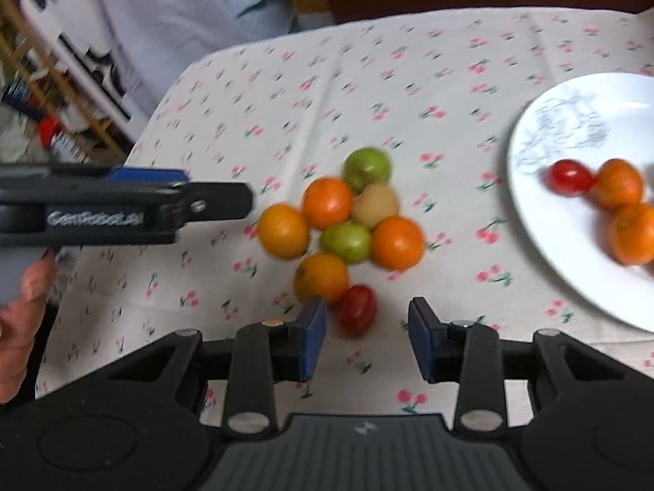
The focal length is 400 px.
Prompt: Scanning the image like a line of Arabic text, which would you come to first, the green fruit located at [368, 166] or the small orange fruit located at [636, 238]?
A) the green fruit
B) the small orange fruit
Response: B)

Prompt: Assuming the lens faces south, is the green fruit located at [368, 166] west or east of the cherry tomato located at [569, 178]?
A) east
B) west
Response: A)

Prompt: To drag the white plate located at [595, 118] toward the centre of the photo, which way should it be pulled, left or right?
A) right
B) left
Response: B)

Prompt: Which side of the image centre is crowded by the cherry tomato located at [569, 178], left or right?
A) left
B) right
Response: B)

